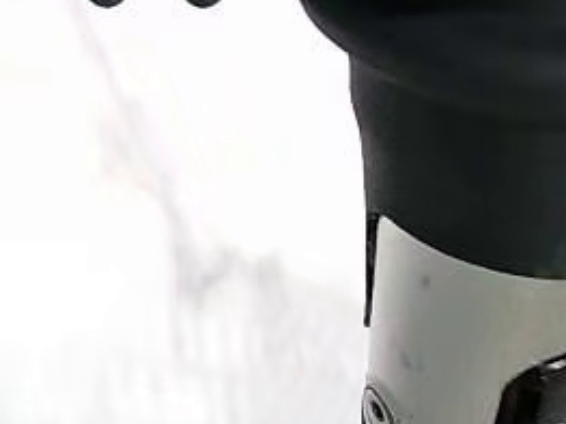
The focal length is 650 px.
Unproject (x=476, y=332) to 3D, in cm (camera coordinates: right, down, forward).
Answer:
(2.2, 1.4, 8.2)

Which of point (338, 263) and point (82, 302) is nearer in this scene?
point (82, 302)

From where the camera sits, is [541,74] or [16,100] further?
[16,100]

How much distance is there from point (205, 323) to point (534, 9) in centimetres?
29.3

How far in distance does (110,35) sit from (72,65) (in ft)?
0.09

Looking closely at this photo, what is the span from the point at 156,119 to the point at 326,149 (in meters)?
0.11

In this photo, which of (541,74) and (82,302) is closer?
(541,74)

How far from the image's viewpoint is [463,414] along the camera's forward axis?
0.09 meters

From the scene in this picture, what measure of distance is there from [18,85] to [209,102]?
0.10 m

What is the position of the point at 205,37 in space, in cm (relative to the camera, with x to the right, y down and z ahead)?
(-4.1, -9.3, 33.7)

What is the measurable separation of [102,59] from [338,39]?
0.25m

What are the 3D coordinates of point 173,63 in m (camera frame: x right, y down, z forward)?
(-0.057, -0.076, 0.324)

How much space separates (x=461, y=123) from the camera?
0.220ft

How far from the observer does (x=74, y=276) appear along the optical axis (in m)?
0.29

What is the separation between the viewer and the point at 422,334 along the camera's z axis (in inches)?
3.37

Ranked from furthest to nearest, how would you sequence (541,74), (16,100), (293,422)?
1. (293,422)
2. (16,100)
3. (541,74)

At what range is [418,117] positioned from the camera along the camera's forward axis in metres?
0.07

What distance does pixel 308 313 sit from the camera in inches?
14.77

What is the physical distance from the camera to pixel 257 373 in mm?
352

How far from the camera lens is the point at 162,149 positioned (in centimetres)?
32.0

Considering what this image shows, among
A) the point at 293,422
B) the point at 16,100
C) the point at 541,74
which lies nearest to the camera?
the point at 541,74

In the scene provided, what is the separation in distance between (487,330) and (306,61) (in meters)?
0.32

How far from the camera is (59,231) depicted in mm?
283
